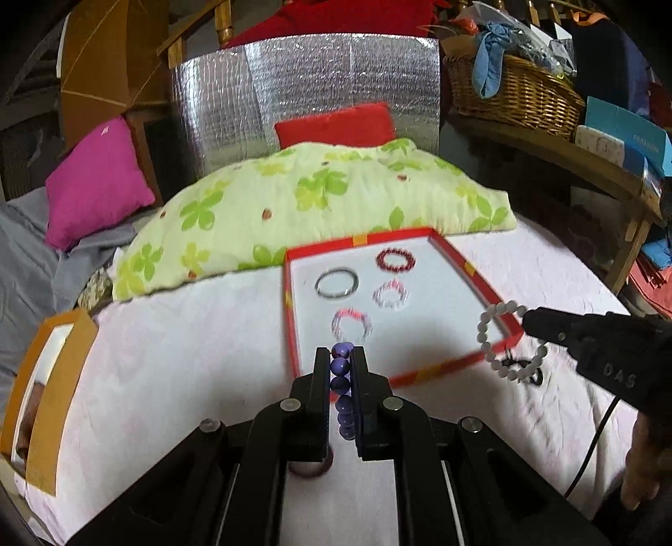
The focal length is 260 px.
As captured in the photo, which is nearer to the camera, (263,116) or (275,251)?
(275,251)

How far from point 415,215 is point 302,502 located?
454 millimetres

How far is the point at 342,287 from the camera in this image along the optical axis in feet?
1.212

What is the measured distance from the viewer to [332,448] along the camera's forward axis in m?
0.205

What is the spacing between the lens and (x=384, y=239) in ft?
1.455

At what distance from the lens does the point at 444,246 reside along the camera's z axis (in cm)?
41.1

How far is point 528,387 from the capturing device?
0.215 metres

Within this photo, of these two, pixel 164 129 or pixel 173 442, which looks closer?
pixel 173 442

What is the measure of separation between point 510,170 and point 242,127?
3.705ft

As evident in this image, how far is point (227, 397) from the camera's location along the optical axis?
0.826 ft

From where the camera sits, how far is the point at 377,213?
431 mm

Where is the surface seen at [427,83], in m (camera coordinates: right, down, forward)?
(0.343, -0.768, 0.694)

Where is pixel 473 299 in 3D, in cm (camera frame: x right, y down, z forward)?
(19.7, 1.5, 33.0)

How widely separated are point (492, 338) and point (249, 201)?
1.428ft

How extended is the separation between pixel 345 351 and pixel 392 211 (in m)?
0.361

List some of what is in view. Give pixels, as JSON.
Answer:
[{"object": "purple bead bracelet", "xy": [342, 389]}, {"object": "orange box", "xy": [46, 391]}]

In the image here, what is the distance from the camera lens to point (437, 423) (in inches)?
2.70

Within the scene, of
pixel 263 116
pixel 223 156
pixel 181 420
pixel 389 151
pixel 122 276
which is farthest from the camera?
pixel 223 156
